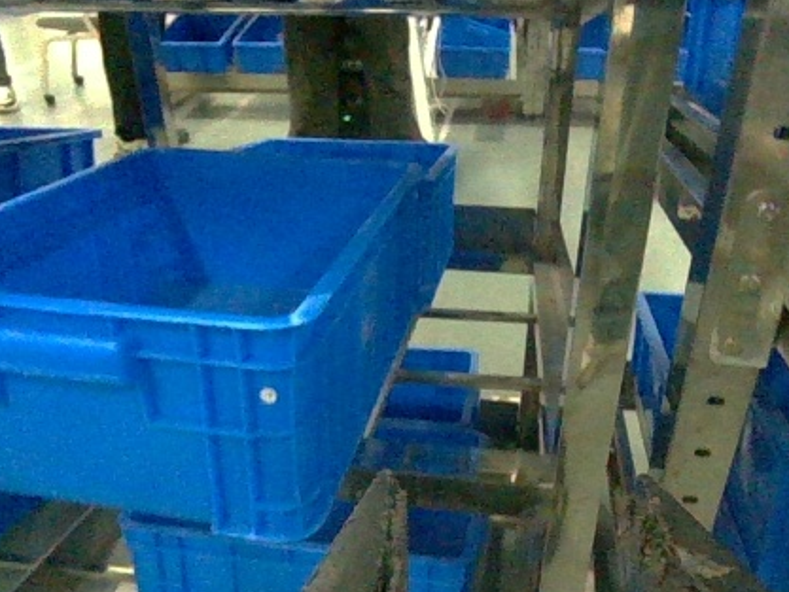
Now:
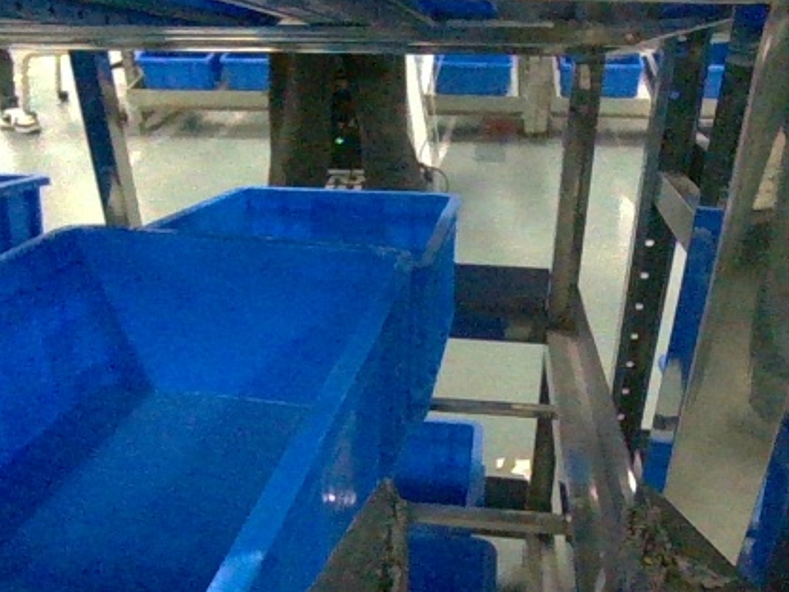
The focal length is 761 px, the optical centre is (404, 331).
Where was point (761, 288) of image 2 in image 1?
[629, 118]
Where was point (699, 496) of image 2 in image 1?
[603, 265]
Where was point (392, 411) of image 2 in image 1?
[403, 285]
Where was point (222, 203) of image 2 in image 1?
[255, 148]
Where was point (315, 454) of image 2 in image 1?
[355, 263]
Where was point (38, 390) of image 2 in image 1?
[124, 275]
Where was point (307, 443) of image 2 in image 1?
[349, 258]
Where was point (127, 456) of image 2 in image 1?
hidden
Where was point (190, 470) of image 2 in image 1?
hidden
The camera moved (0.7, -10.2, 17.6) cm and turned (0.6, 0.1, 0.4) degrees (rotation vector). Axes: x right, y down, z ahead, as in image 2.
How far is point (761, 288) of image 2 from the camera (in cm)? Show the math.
Same point in image 1: (629, 118)
Lens distortion: small
Corrected for the turn = (629, 118) rotated by (-0.6, -0.1, -0.4) degrees = (625, 125)
Shift in y = 125 − 288 = -163 px
Pixels from centre = 125 − 331 = -206 px
Depth = (focal length × move down − pixels from centre × move ahead) / shift = (761 × (-10.2) − (-206) × 17.6) / (-163) = (-7762.2 − (-3625.6)) / (-163) = -4136.6 / (-163) = 25.4 cm
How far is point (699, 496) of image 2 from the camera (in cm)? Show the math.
Same point in image 1: (603, 265)
Lens distortion: small
Corrected for the turn = (603, 265) rotated by (-0.6, -0.1, -0.4) degrees = (601, 272)
Shift in y = 272 − 496 = -224 px
Pixels from centre = 272 − 331 = -59 px
Depth = (focal length × move down − pixels from centre × move ahead) / shift = (761 × (-10.2) − (-59) × 17.6) / (-224) = (-7762.2 − (-1038.4)) / (-224) = -6723.8 / (-224) = 30.0 cm
